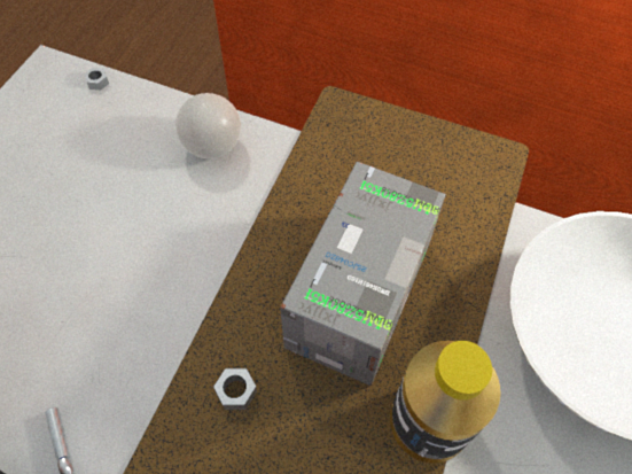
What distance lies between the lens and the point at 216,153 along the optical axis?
1.785 ft

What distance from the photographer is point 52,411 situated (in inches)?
17.71

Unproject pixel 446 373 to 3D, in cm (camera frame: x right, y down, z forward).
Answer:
(7.2, 7.5, 34.8)

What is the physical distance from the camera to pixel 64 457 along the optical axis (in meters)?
0.44

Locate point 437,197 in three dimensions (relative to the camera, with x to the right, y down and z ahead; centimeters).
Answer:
(8.9, -2.9, 45.7)

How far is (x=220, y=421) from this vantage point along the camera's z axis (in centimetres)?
45.3

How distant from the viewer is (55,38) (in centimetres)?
172.7

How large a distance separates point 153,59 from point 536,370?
4.944ft

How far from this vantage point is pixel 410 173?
56.2 centimetres

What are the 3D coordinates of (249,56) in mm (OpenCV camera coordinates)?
(-112, -304, 1057)

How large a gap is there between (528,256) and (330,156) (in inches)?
7.73

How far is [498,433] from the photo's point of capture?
452mm

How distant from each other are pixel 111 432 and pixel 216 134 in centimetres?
24.4

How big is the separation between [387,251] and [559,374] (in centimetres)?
16.2

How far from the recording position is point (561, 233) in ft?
1.61

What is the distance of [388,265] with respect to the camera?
0.43m
